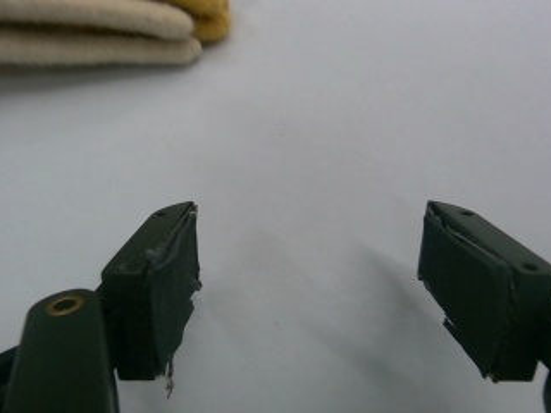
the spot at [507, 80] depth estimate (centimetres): 17.0
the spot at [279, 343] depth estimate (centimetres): 10.9
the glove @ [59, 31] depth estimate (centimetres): 15.9
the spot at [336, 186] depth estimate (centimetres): 13.7
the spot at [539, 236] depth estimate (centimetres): 12.8
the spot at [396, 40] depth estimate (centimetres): 18.4
